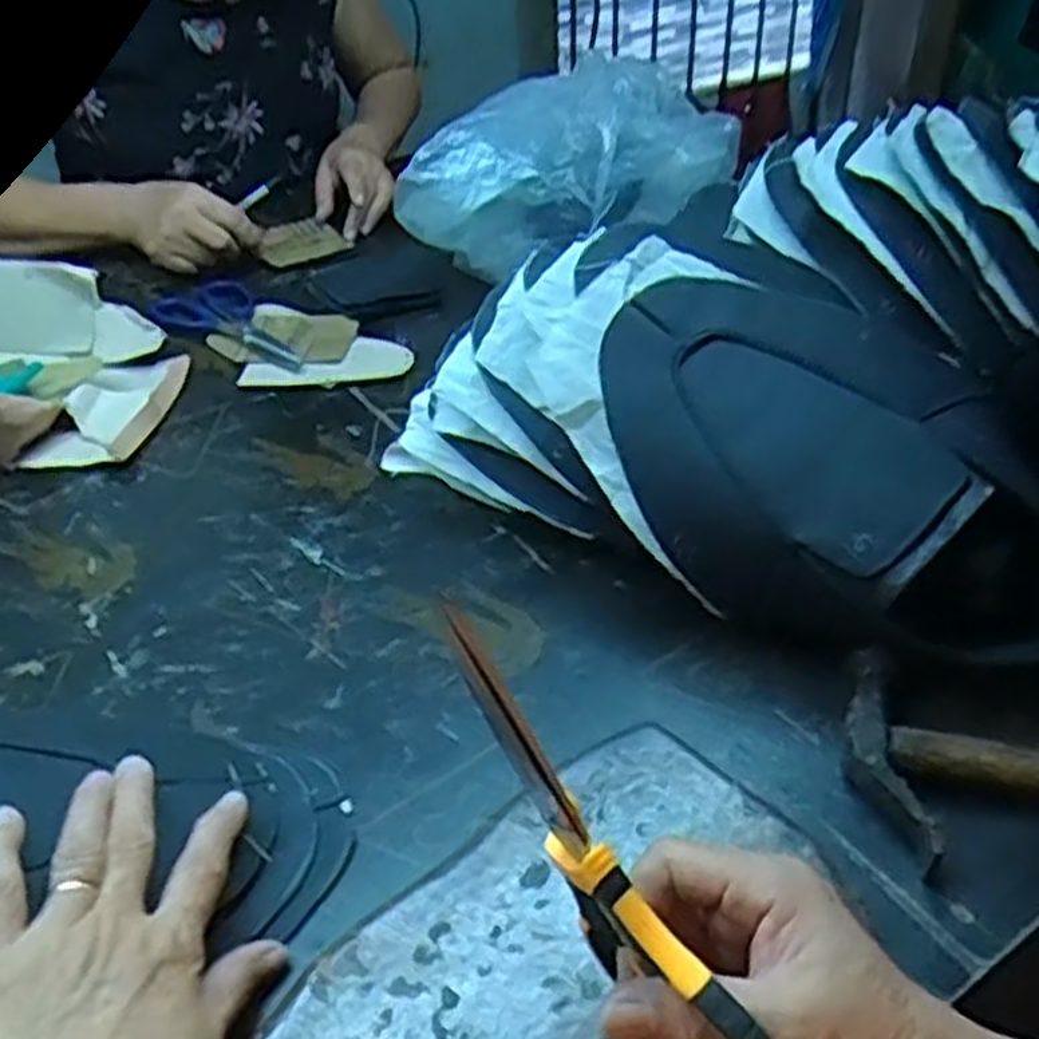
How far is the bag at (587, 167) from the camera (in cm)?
89.2
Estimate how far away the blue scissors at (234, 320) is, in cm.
83.9
